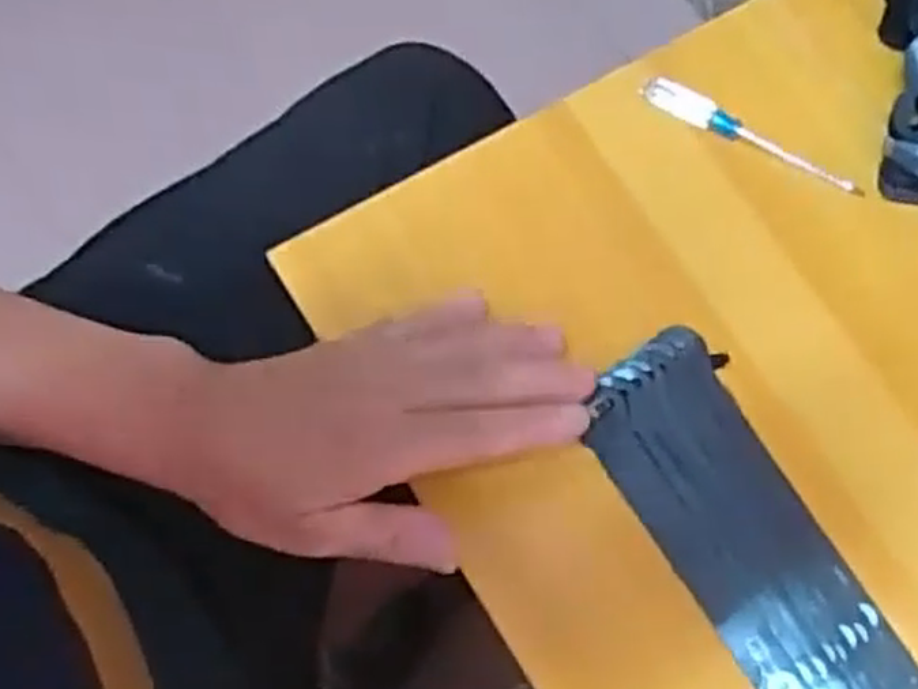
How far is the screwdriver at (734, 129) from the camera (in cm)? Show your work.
Edges: (642, 90), (862, 190)
True span across the view ≈ 12.1 cm
Apparent span = √((862 - 642)² + (190 - 90)²) = 242 px
Focal length ≈ 1010 px
Distance from the camera = focal length × true span / apparent span = 1010 × 12.1 / 242 = 50.5 cm
